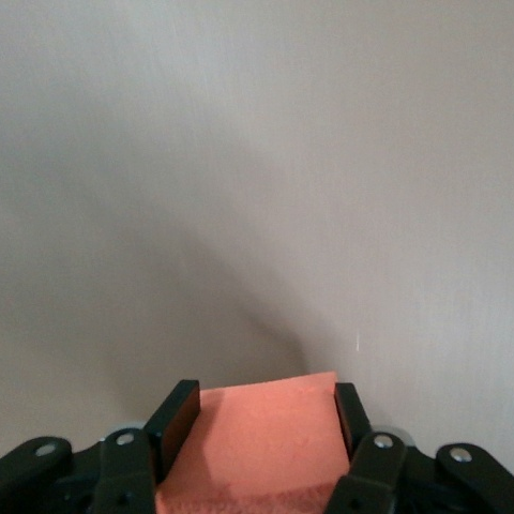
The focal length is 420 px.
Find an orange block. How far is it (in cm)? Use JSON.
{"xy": [268, 439], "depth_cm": 13.6}
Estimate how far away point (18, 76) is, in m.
0.188
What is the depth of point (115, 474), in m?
0.093
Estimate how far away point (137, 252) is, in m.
0.189
